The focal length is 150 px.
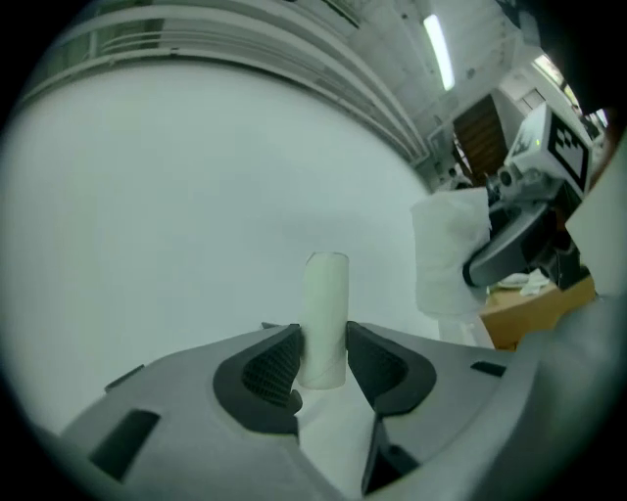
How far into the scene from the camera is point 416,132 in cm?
180.1

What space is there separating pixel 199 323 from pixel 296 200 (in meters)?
0.29

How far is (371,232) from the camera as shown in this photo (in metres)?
0.46

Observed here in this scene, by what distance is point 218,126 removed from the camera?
281 mm

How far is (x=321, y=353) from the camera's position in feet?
0.33

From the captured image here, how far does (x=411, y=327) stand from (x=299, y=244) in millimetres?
435

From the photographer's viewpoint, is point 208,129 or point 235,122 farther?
point 235,122

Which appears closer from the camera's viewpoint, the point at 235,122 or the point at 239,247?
the point at 239,247

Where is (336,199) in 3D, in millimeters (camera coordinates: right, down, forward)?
(57, -153, 419)

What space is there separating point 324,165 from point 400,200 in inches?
24.48

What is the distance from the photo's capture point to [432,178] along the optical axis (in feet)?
12.26

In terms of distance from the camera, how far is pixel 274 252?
24.3 centimetres

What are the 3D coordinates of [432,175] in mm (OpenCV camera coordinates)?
(3648, -2396, 3691)

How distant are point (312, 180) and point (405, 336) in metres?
0.41

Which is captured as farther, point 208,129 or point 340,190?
point 340,190

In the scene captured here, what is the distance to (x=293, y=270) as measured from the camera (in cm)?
25.0

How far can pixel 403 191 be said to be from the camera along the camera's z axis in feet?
3.32

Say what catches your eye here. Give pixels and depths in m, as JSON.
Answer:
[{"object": "bare cardboard tube", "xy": [325, 312], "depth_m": 0.103}]
